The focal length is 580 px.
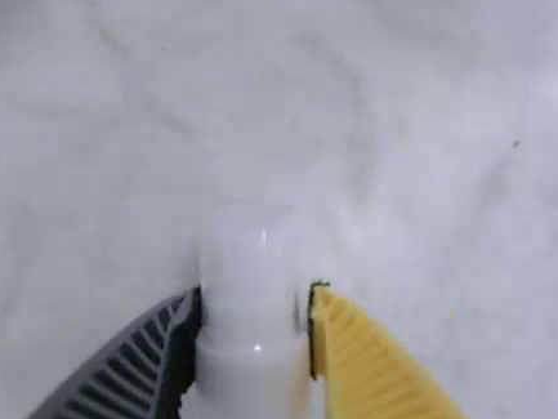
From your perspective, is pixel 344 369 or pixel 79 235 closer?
pixel 344 369

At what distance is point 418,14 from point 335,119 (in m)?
0.03

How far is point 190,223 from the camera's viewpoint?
0.491 ft

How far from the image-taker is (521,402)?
0.545 feet

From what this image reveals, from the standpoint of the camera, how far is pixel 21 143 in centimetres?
13.9

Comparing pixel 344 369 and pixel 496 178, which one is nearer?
pixel 344 369

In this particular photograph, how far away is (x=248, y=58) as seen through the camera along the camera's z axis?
0.460 feet

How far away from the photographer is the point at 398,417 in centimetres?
9.5

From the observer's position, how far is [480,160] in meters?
0.15

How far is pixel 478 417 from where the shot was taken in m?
0.17

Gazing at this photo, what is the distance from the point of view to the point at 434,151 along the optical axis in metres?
0.15

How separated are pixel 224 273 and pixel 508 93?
0.08m

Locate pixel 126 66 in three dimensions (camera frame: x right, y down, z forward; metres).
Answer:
(-0.036, -0.033, 0.136)

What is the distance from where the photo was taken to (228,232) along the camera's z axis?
125mm

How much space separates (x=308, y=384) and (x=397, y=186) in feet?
0.18

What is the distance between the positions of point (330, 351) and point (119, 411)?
0.04 metres

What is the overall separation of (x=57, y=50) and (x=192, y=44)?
31 mm

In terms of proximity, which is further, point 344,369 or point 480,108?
point 480,108

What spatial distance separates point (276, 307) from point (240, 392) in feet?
0.06

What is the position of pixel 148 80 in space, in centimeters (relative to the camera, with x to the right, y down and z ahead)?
(-3.1, -3.0, 13.7)

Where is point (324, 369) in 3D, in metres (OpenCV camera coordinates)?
(0.009, 0.031, 0.114)
